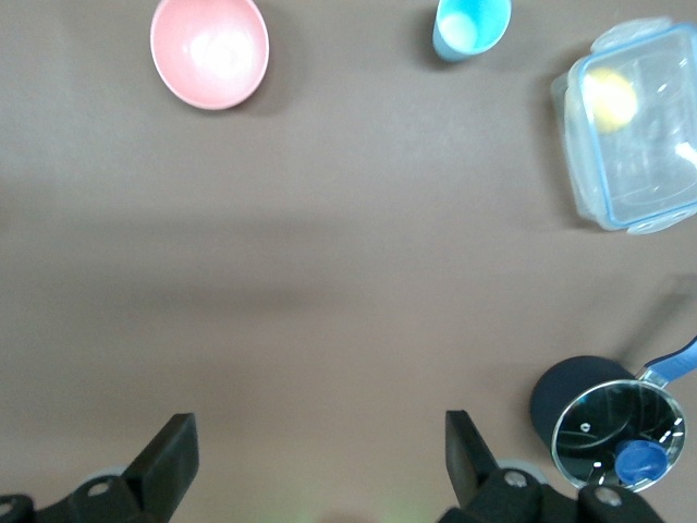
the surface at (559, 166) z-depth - 21.8 in
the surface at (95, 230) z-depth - 22.9 in
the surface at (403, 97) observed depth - 21.2 in
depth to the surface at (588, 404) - 21.6 in
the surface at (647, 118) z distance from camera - 19.9 in
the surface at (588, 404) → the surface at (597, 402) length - 0.6 in
